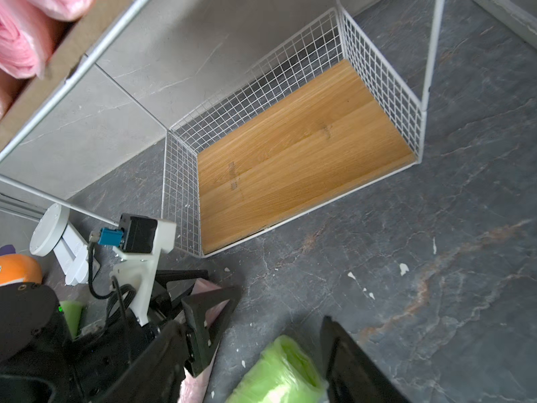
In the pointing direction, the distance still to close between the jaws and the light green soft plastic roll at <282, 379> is 0.048 metres.
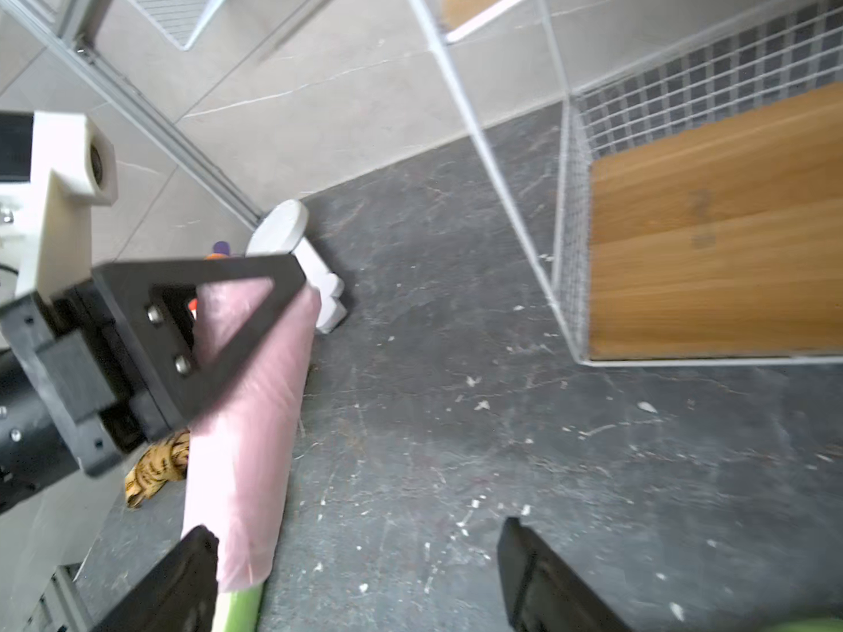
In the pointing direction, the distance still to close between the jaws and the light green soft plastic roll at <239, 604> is 0.138 metres.
